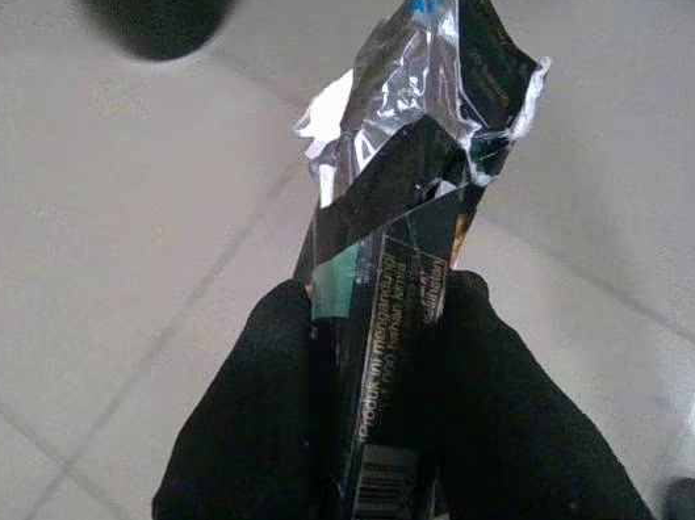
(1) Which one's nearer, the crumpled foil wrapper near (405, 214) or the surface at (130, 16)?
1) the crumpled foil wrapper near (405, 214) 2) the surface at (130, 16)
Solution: 1) the crumpled foil wrapper near (405, 214)
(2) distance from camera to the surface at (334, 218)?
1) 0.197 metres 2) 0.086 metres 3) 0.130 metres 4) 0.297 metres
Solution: 2) 0.086 metres
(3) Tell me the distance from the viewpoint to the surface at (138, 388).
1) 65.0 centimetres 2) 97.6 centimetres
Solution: 1) 65.0 centimetres
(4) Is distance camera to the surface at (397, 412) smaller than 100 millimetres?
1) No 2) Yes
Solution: 2) Yes
